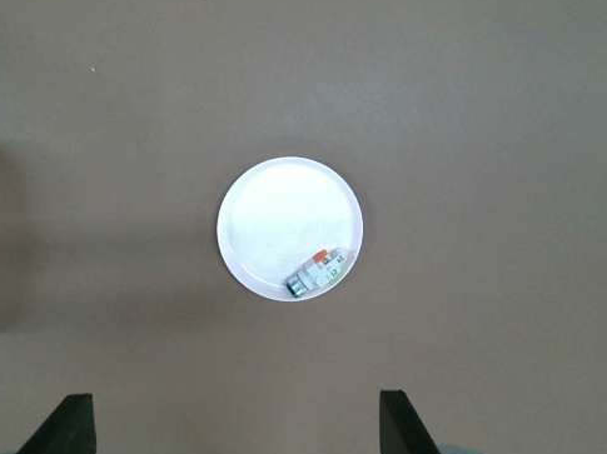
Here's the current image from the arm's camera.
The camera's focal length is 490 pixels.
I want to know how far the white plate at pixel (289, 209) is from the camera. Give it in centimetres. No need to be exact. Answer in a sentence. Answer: The white plate at pixel (289, 209) sits 62 cm from the camera.
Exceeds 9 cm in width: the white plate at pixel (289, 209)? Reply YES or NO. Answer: YES
